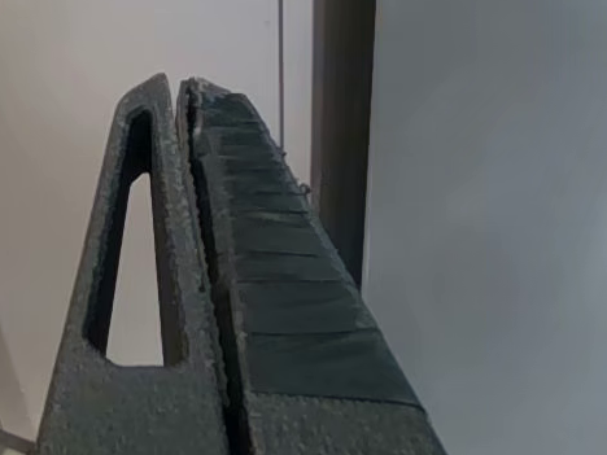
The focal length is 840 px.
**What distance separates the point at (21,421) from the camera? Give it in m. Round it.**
0.81m.

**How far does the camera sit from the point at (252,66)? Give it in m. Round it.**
0.50m.

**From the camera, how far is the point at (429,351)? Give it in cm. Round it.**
48cm.

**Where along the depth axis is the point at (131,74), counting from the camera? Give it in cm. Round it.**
52cm.

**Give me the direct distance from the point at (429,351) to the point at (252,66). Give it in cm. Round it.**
19cm.

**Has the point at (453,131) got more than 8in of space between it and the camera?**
Yes.

